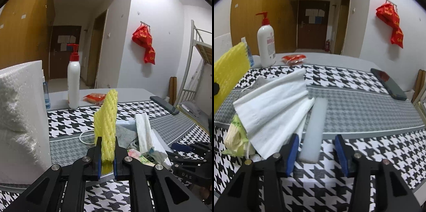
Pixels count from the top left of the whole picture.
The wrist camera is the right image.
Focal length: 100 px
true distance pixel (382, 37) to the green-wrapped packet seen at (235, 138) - 1478 mm.
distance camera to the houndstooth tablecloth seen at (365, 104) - 188 mm.
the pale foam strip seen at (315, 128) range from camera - 127 mm.
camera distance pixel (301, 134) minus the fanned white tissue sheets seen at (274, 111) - 29 mm.
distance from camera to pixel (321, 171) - 98 mm.
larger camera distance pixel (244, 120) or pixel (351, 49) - Pixel (351, 49).
